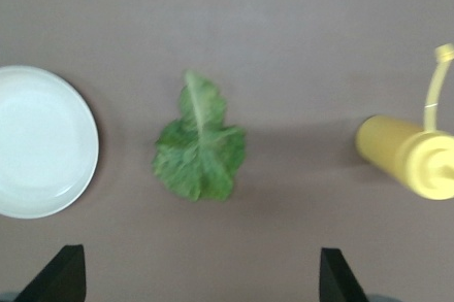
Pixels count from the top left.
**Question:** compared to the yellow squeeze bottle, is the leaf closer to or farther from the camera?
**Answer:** Farther.

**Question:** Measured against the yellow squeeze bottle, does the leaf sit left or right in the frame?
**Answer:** Left.

